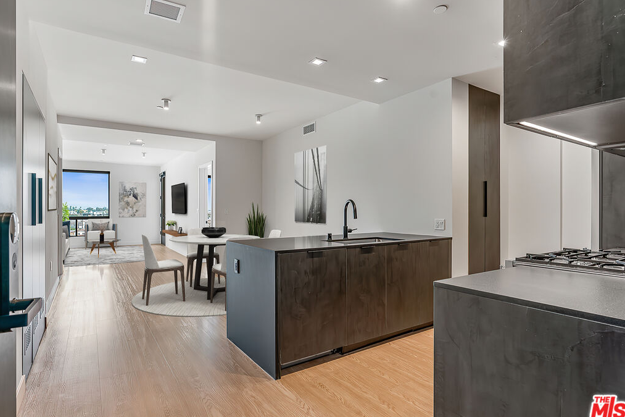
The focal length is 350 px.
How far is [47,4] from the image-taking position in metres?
2.30

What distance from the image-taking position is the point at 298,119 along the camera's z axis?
19.2 feet

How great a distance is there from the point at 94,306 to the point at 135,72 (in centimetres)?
280

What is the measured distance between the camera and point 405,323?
128 inches

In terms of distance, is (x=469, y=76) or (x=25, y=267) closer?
(x=25, y=267)

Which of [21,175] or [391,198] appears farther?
[391,198]

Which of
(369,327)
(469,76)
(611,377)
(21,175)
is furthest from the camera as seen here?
(469,76)

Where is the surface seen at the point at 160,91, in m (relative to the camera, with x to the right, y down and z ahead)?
(-1.95, -1.50, 4.40)

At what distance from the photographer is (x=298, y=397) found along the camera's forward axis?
2199 mm

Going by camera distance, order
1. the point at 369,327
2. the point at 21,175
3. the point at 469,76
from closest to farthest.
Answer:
the point at 21,175 → the point at 369,327 → the point at 469,76

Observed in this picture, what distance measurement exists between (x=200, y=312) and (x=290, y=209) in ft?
9.72

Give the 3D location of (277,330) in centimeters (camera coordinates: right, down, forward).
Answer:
(-24, 85, 242)

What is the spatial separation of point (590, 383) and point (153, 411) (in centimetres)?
215

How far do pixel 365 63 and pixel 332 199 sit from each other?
249 centimetres

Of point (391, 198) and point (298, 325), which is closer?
point (298, 325)

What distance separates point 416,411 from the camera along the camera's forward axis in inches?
81.2

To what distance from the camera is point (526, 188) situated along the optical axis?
14.0 feet

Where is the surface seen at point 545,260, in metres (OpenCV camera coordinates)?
(1.08, 0.24, 1.63)

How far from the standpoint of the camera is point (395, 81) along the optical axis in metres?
3.72

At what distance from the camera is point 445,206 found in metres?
3.66

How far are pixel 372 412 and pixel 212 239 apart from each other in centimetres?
333

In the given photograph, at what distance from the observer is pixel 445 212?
366 cm

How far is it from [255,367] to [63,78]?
3.89 m
